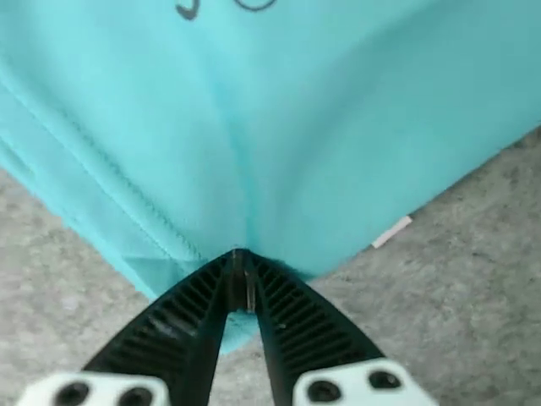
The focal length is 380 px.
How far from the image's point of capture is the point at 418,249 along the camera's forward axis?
13.1cm

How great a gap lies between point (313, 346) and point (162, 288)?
0.232 feet

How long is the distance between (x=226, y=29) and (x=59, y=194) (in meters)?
0.080

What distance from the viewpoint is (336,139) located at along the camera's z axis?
122 mm

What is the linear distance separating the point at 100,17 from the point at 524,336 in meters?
0.178

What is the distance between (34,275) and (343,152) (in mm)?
127

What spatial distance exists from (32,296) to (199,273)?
0.082m

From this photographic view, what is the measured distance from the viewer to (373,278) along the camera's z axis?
135mm

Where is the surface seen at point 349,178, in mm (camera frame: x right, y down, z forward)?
(26, -8, 124)

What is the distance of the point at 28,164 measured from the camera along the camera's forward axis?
133mm

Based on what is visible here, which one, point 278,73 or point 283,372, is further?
point 278,73

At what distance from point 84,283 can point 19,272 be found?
0.027 metres

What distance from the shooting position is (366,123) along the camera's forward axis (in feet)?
0.392

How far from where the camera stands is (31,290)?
5.97 inches

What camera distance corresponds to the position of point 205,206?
132mm

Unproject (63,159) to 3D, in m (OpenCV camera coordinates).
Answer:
(-0.070, -0.016, 0.131)

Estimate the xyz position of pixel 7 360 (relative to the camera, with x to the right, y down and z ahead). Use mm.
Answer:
(-110, 65, 159)

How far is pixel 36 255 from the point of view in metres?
0.147

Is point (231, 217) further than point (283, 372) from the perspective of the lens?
Yes

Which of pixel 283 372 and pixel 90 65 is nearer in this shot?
pixel 283 372

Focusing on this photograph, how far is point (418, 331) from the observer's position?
0.456ft
